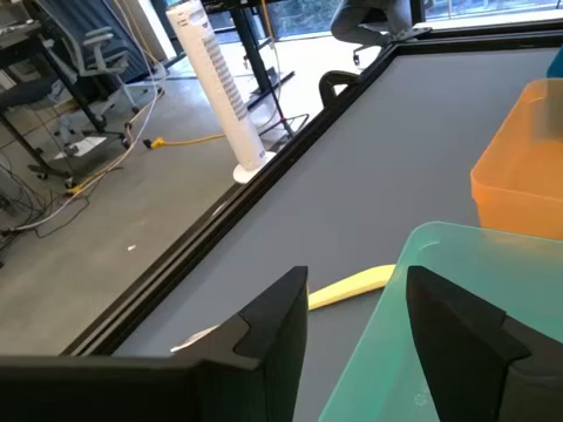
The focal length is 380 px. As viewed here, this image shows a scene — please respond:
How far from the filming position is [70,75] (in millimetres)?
3538

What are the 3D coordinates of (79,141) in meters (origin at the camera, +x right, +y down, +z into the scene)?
(-1.643, -0.570, 3.283)

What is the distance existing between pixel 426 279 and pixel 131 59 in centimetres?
437.7

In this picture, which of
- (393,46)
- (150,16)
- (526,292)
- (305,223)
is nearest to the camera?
(526,292)

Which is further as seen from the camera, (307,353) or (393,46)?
(393,46)

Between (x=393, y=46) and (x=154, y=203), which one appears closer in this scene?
(x=393, y=46)

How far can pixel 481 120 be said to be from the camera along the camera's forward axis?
45.2cm

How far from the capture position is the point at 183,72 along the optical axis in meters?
4.193

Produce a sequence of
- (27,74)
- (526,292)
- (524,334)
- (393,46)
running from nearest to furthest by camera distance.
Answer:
(524,334)
(526,292)
(393,46)
(27,74)

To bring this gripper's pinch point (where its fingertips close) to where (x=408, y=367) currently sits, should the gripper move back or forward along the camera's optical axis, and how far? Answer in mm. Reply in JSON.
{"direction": "forward", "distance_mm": 150}

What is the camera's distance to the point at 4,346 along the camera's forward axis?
5.922 feet

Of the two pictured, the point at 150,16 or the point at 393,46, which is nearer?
the point at 393,46

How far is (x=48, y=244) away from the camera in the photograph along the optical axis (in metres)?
2.399

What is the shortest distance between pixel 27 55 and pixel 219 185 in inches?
70.54

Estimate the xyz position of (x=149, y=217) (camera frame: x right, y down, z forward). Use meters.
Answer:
(-0.742, 0.037, 2.243)

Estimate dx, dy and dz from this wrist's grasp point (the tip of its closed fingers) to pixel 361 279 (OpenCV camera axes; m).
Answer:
(0.047, 0.038, 0.211)

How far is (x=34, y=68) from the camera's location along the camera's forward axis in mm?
3659

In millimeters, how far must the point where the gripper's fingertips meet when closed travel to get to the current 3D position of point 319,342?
209

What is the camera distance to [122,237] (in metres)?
2.172

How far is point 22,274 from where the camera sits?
222.4cm

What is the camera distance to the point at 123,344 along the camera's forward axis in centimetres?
37.3

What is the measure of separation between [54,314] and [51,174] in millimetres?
1519

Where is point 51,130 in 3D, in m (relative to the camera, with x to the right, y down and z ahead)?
(-1.984, -0.696, 3.500)

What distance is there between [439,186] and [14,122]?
4.054 m

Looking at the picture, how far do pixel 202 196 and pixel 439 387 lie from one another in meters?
2.200

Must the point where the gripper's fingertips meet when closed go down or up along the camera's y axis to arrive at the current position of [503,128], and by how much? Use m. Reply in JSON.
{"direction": "up", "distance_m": 0.095}

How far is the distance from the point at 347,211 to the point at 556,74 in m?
0.281
